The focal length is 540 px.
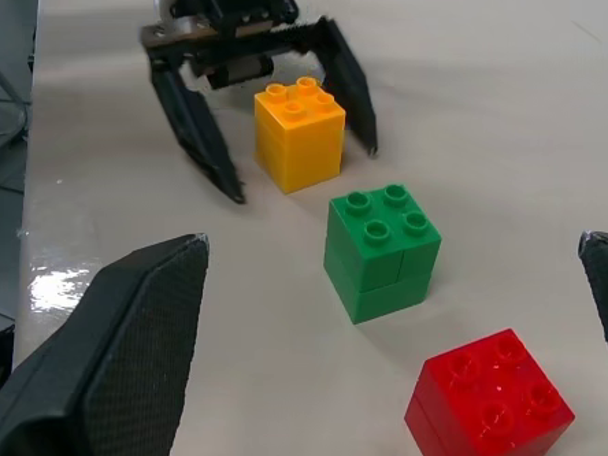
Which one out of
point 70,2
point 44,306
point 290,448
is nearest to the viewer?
point 290,448

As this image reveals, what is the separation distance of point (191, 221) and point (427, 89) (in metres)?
0.162

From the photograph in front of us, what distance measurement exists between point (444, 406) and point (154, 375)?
9.4 centimetres

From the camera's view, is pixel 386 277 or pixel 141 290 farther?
pixel 386 277

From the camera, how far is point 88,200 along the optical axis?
247 mm

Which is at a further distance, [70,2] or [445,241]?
[70,2]

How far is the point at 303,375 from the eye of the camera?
194 mm

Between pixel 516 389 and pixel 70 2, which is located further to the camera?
pixel 70 2

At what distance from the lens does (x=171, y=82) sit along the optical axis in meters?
0.244

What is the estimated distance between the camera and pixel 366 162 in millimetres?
267

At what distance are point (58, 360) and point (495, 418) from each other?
4.53 inches

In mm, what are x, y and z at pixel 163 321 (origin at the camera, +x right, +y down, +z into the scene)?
(-20, 13, 82)

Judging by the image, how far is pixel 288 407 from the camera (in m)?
0.186

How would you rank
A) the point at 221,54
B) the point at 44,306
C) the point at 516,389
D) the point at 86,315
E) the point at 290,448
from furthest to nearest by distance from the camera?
the point at 221,54
the point at 44,306
the point at 290,448
the point at 516,389
the point at 86,315

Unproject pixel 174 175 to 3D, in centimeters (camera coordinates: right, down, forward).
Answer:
(-6.0, -2.5, 25.9)

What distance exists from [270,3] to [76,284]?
14.4cm

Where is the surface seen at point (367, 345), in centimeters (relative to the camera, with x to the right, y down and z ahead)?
(2.4, 4.3, 20.2)

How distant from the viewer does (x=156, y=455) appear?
0.079 meters

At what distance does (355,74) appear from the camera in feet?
0.870

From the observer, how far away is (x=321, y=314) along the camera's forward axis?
0.211 metres

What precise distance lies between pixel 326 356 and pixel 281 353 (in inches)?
0.64

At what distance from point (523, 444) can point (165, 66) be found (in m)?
0.205

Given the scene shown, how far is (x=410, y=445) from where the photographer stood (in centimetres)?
17.7
